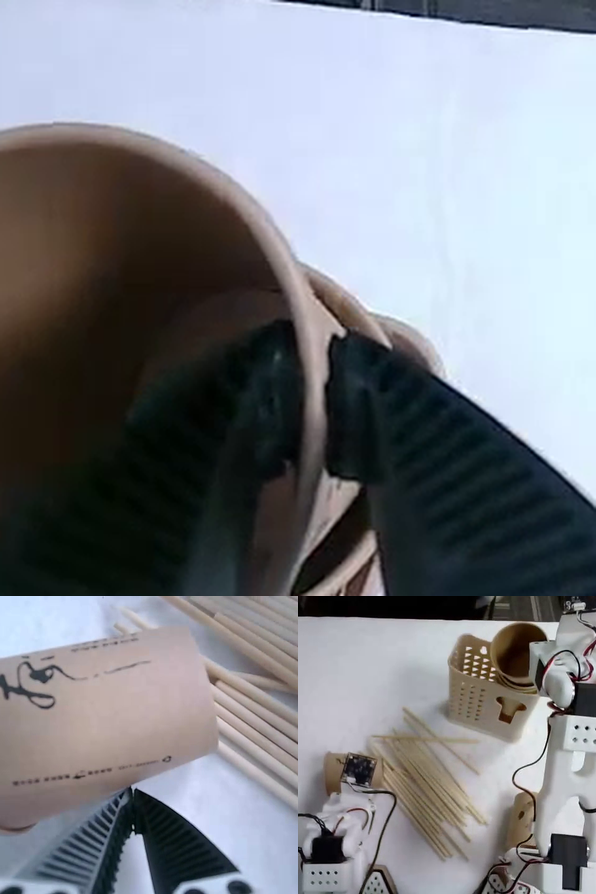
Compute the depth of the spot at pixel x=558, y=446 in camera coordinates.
Approx. 35.6 cm
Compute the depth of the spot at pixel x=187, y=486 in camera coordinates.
Approx. 10.3 cm
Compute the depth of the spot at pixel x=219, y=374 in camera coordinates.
Approx. 12.2 cm
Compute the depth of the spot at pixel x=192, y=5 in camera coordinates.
Approx. 42.9 cm
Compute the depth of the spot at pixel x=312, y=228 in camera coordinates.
Approx. 38.5 cm
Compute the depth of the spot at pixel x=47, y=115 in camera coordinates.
Approx. 40.1 cm
